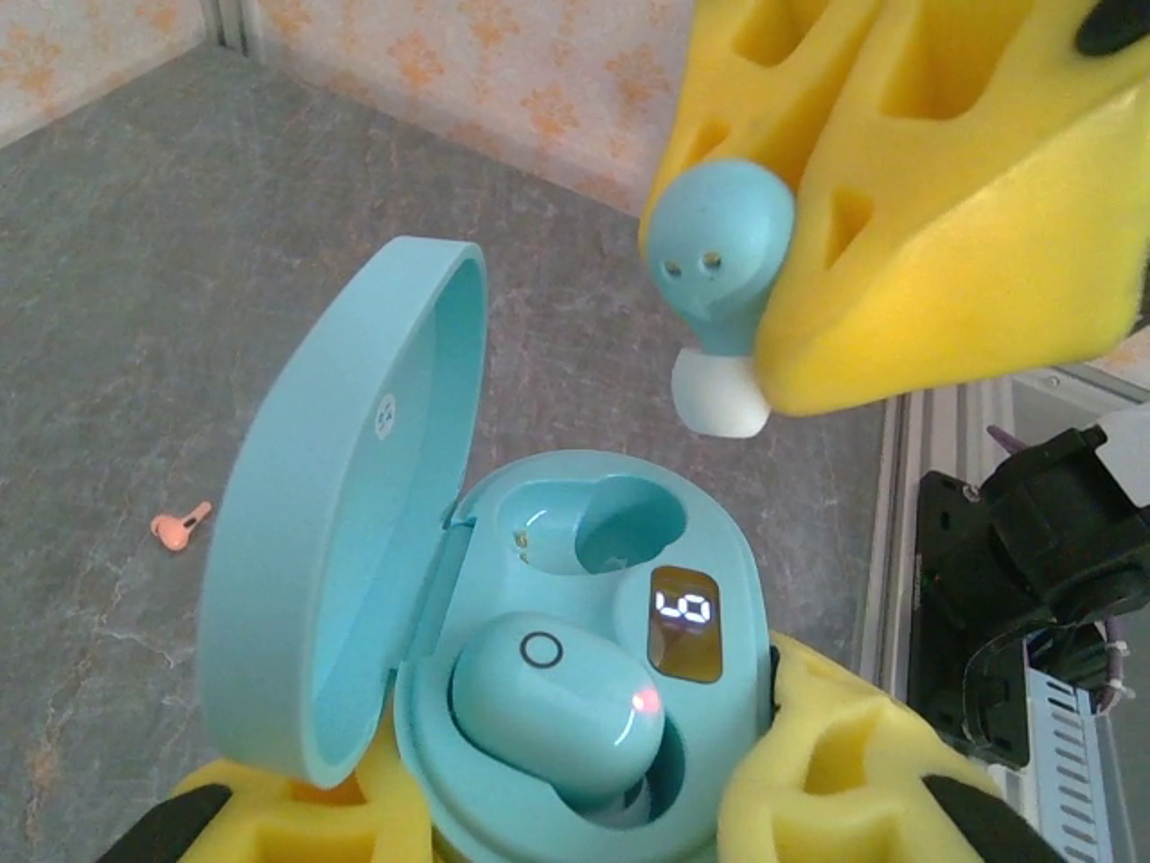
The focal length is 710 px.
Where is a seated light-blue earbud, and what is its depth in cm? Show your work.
Location: (552, 700)
Edges: (467, 646), (651, 761)
Size in the image = sqrt((651 - 467)^2 + (761 - 646)^2) = 217 px
Physical size ≈ 2.1 cm
Depth = focal length * physical size / size in the image = 710 * 2.1 / 217 = 6.9 cm
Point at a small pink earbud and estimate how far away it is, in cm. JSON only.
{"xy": [169, 529], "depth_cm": 37.7}
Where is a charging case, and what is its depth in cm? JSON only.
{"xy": [353, 576], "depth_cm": 7.6}
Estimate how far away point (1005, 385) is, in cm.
61.4
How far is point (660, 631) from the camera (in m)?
0.079
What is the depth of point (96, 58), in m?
0.596
